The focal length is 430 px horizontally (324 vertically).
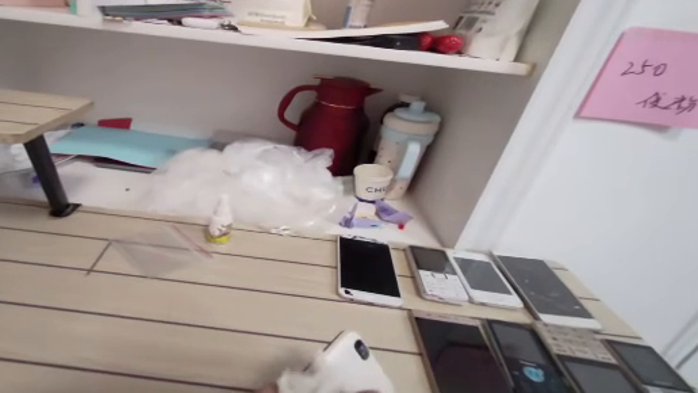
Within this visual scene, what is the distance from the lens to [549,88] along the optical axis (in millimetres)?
540

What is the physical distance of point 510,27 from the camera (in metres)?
0.527

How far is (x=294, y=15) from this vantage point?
24.99 inches

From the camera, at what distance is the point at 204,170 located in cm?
68.5

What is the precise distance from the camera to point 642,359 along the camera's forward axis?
1.778ft

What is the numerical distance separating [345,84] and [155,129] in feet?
1.452

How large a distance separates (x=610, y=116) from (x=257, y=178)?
1.565 feet

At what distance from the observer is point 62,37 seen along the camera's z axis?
2.695 feet

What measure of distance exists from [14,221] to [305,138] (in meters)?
0.522

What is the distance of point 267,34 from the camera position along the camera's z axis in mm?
474

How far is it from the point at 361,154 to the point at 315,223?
27.4 centimetres

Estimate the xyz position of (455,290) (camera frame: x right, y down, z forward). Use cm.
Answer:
(11.7, 13.9, 57.3)

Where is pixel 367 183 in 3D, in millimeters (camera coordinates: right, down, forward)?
(29, -33, 786)

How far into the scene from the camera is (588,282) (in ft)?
2.556

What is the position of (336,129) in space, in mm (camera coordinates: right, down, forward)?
(-23, -168, 807)

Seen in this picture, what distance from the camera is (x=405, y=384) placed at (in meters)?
0.443
